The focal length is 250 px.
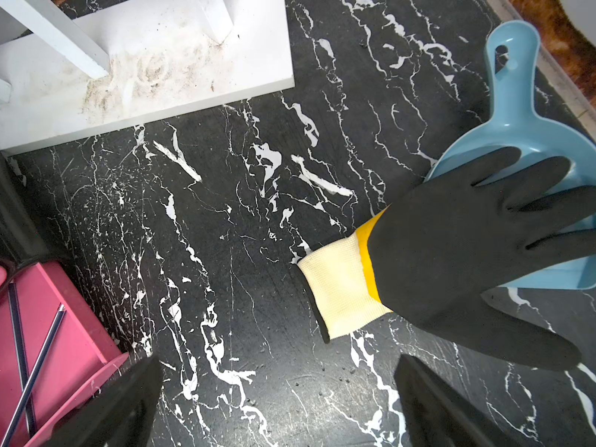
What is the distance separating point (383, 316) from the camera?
9.53 inches

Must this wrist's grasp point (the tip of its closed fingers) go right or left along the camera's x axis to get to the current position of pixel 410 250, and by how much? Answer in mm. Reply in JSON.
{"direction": "right", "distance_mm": 98}

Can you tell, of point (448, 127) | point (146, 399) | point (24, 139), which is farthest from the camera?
point (24, 139)

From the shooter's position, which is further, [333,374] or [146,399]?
[333,374]

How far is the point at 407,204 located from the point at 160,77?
30.1cm

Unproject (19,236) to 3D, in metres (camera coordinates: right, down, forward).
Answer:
(-0.292, 0.013, 0.240)

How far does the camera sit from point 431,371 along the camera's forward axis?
8.9cm

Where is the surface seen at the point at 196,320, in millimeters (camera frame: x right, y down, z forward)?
(-111, 99, 263)

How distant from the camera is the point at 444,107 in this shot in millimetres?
257

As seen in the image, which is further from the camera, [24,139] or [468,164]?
[24,139]

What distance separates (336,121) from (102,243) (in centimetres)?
30.5

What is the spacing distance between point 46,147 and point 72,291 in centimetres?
20.3

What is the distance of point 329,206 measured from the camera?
0.260m

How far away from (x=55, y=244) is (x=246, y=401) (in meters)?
0.267

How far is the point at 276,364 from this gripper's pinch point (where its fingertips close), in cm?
17.4

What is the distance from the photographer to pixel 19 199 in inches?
10.46

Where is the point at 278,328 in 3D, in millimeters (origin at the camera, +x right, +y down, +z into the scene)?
(-21, 100, 252)

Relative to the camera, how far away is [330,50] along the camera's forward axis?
27.9cm

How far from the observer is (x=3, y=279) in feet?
0.718

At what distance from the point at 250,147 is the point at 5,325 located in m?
0.354

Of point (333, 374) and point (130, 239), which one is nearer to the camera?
point (333, 374)

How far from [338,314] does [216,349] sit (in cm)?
13.3

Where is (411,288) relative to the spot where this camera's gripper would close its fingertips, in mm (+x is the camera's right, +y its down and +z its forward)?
(99, -2, 118)

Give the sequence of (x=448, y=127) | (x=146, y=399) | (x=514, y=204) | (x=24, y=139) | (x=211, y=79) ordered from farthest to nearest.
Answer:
(x=24, y=139) > (x=211, y=79) > (x=448, y=127) > (x=514, y=204) > (x=146, y=399)

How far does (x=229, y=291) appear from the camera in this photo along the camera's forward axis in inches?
10.32

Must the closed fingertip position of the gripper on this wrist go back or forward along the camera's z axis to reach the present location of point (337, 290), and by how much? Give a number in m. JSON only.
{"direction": "forward", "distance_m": 0.142}

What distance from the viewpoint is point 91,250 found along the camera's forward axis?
0.947ft
